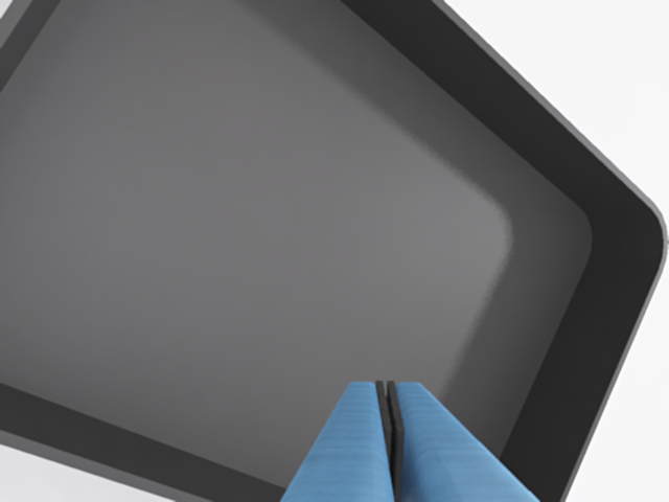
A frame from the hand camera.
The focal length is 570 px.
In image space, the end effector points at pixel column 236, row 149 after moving up.
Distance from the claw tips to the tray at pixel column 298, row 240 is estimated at 0.101m.
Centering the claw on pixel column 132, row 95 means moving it 0.069m to the left and 0.057m up.
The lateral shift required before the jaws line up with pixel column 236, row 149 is 0.040m to the left.
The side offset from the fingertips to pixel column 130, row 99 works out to 0.069m to the left.
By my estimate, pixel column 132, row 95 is 0.170m from the camera.
